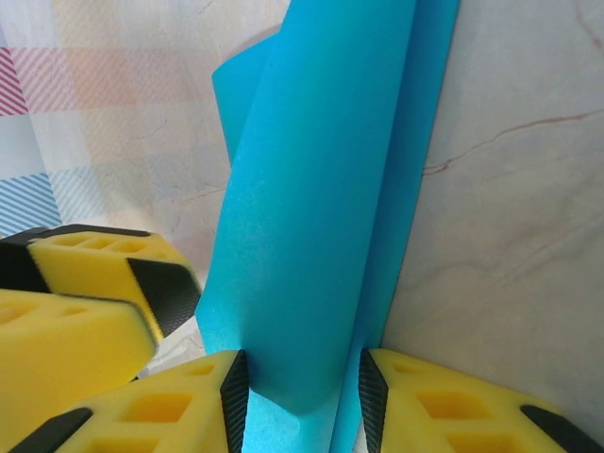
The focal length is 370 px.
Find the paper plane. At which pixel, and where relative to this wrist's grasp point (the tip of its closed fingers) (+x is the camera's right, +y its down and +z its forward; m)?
[321, 189], offset (0.003, -0.042, -0.026)

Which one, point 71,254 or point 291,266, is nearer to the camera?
point 291,266

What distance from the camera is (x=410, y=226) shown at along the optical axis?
73mm

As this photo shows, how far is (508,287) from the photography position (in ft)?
0.206

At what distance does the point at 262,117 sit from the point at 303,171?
0.50 inches

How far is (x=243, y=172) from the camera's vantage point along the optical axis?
72 millimetres

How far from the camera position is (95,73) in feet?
0.688

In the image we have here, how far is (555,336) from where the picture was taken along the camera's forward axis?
0.194 feet

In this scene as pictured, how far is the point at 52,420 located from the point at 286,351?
0.146 feet

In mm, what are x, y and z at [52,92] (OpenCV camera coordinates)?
(-216, -120, 324)

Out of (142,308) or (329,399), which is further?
(142,308)

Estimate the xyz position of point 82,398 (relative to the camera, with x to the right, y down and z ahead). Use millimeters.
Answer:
(-49, 39, 83)

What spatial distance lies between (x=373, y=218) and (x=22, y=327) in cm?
7.8

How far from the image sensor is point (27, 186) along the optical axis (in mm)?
555

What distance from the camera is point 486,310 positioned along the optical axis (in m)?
0.067

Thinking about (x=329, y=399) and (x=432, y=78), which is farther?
(x=329, y=399)

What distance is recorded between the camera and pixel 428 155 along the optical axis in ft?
0.221

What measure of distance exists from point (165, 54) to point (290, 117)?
0.098 m
